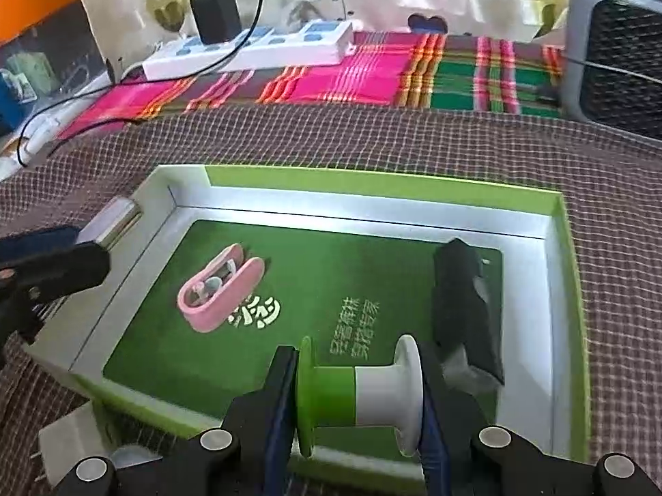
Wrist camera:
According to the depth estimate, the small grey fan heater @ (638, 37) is 208 millimetres from the camera.
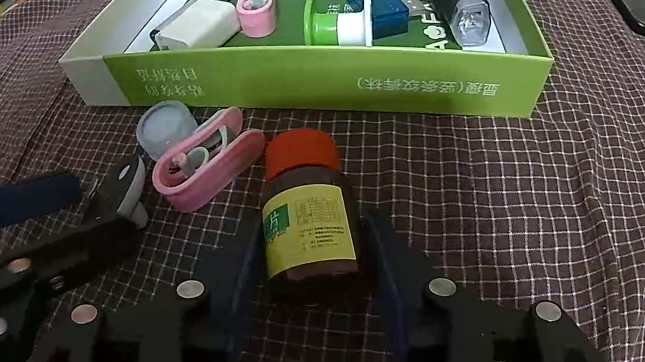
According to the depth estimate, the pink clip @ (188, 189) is 129 millimetres from the camera.
